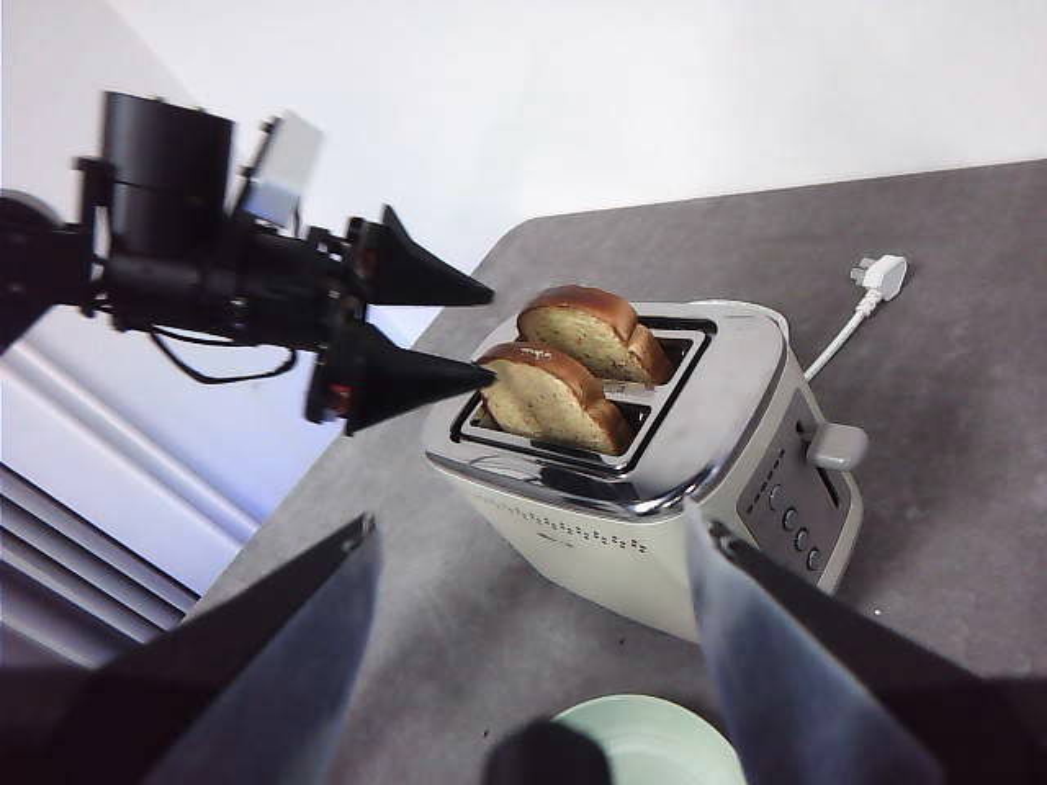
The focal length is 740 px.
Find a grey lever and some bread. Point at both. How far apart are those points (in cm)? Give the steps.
Grey lever: pixel (838, 448), depth ≈ 40.4 cm
Bread: pixel (543, 396), depth ≈ 44.3 cm
Offset in the image plane ≈ 16.3 cm
Depth offset = 44.3 − 40.4 = 3.9 cm
Distance = √(offset in the image plane² + depth offset²) = √(16.3² + 3.9²) = 16.8 cm
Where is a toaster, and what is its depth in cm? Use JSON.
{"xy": [736, 437], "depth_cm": 37.8}
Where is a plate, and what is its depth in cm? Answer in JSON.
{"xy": [651, 740], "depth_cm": 47.3}
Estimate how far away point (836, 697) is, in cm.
8.3
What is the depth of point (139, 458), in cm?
143.1
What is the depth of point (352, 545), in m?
0.112
